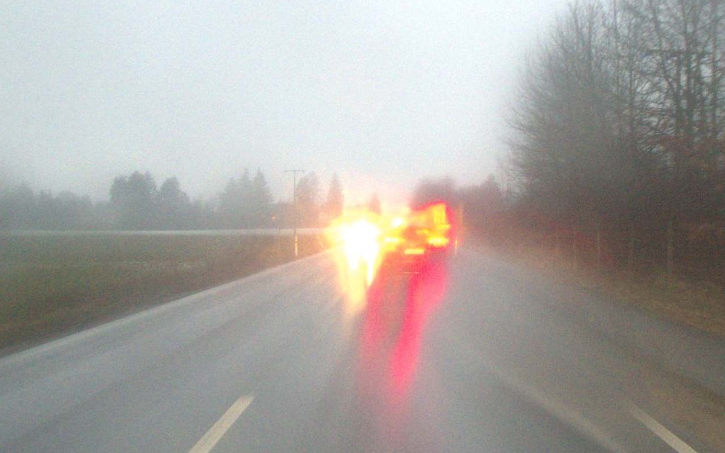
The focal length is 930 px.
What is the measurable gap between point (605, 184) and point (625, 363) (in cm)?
2422

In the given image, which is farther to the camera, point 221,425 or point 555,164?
point 555,164

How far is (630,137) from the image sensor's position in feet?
115

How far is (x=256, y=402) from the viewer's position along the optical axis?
26.5 ft

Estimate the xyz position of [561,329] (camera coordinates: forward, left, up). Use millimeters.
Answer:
(15116, -3272, -1610)

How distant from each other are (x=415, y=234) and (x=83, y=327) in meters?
9.47

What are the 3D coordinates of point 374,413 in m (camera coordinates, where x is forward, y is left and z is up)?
(7.70, -0.10, -1.47)

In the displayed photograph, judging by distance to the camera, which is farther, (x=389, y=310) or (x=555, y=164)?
(x=555, y=164)

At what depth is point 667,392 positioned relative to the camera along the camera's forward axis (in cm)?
922

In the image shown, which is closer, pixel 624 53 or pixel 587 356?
pixel 587 356

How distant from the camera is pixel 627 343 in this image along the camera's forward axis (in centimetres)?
1328

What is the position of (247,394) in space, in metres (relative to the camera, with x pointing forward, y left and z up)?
(8.24, 1.00, -1.40)

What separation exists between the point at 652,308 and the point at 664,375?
10414 millimetres

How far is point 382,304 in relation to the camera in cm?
2333

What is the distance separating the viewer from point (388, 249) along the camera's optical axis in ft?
76.8

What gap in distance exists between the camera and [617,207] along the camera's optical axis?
36.8 metres

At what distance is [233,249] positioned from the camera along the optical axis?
62512mm

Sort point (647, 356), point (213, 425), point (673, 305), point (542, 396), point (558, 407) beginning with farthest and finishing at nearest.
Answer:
point (673, 305) > point (647, 356) > point (542, 396) > point (558, 407) > point (213, 425)

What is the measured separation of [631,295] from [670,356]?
12155mm

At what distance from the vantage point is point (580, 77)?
3414 centimetres

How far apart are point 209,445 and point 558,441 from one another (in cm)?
250

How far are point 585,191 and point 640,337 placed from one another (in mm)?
24665

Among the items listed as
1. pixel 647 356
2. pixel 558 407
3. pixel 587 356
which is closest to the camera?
pixel 558 407
